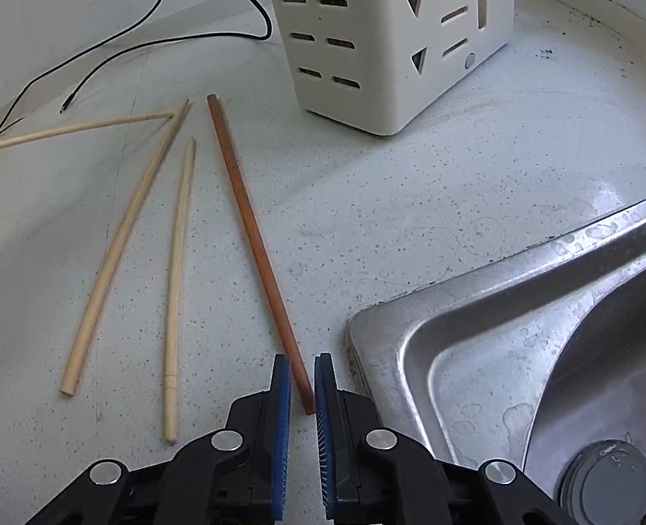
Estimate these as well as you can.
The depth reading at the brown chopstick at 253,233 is 18.6 centimetres.
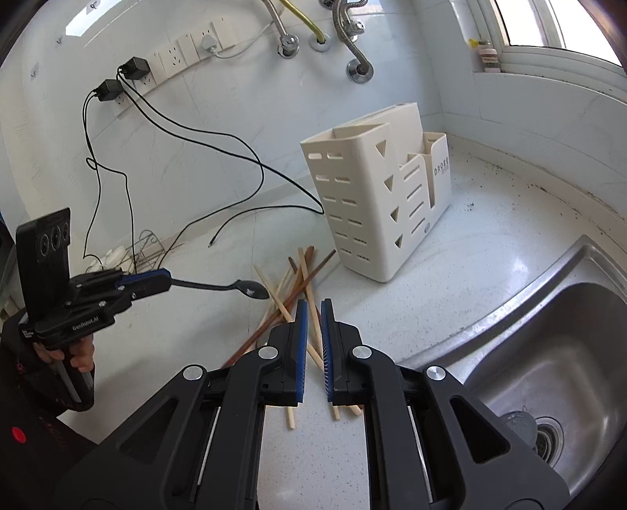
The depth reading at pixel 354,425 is 15.6 centimetres.
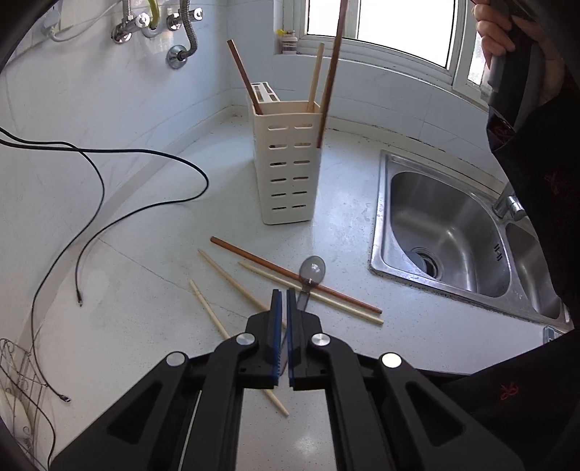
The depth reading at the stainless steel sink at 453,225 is 51.0 centimetres.
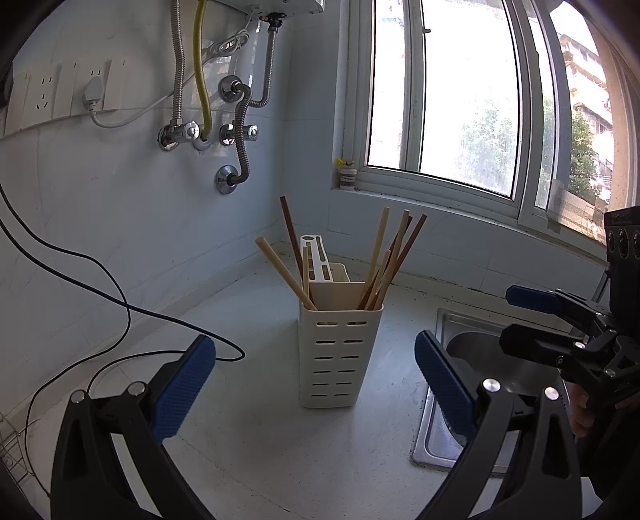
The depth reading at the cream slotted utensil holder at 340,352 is 24.3 centimetres.
